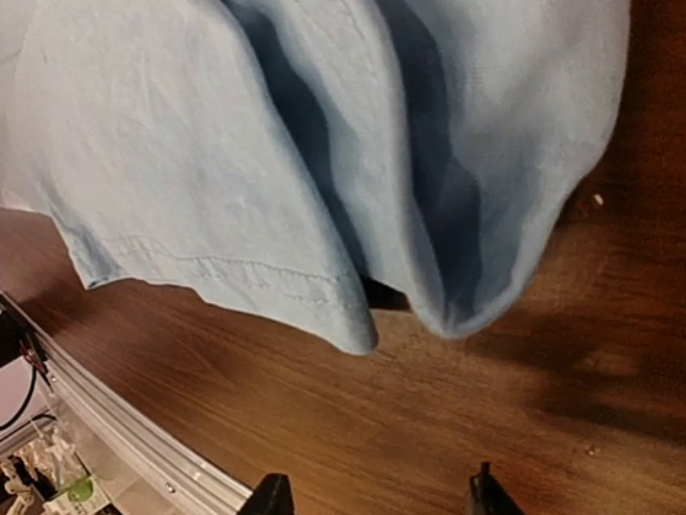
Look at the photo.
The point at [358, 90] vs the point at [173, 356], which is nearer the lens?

The point at [358, 90], by the look of it.

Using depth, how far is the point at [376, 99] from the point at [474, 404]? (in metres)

0.075 metres

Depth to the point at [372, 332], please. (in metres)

The point at [372, 332] sits about 0.107 metres away.

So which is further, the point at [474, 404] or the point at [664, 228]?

It would be the point at [474, 404].

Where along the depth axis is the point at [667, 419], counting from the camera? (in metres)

The point at [667, 419] sits about 0.080 metres away.

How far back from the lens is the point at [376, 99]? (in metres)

Roughly 0.074 metres.

